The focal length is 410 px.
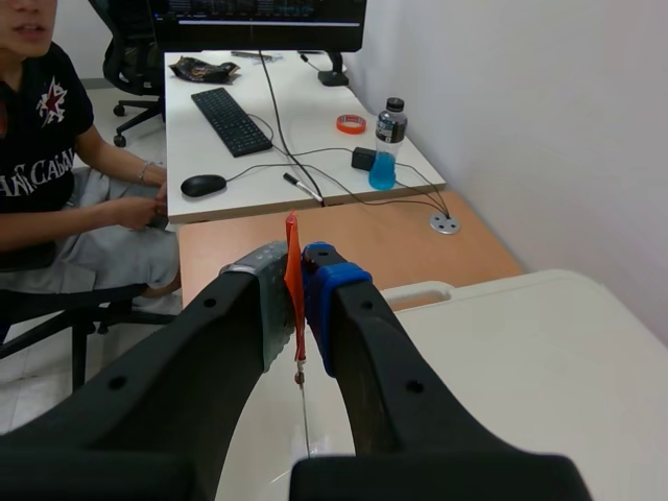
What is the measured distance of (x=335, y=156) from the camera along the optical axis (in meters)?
1.112

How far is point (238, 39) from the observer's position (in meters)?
1.159

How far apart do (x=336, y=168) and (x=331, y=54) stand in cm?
63.5

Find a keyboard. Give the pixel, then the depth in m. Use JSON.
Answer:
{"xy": [232, 121], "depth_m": 1.177}

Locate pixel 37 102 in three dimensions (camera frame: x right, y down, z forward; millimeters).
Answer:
(-680, -326, 903)

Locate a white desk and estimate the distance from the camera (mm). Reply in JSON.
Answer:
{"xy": [187, 137], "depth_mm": 1125}

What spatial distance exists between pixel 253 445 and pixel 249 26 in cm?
113.1

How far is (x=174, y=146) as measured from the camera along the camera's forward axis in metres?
1.084

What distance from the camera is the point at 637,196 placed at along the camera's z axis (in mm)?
613

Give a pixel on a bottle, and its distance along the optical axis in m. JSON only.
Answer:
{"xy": [386, 156], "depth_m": 0.986}

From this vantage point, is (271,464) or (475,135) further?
(475,135)

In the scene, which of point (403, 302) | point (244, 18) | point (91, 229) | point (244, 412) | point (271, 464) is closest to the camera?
point (271, 464)

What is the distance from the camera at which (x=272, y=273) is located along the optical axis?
110mm

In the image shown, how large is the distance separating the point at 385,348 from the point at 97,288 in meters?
1.143

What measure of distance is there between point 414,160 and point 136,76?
170.7 cm

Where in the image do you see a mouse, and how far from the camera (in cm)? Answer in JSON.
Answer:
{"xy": [203, 185], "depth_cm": 94.1}

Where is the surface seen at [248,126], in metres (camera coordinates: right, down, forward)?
(-0.260, -0.345, 1.160)

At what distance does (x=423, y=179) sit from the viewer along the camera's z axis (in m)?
1.062

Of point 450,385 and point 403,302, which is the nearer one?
point 450,385

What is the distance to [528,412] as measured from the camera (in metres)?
0.410

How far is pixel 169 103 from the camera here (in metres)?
1.260

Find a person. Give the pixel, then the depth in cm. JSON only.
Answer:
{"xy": [51, 176], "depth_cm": 99.0}
